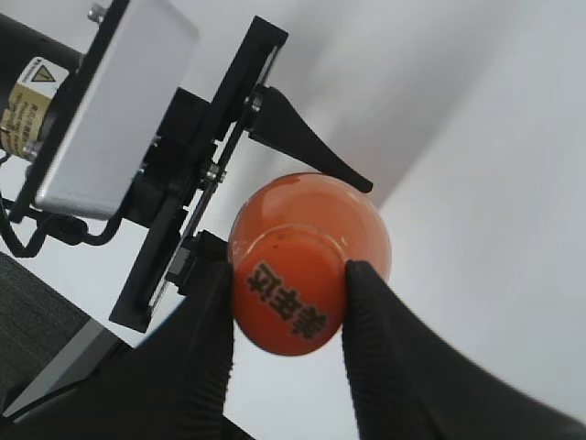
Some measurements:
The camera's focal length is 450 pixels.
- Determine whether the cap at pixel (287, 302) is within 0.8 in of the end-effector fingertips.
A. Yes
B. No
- A
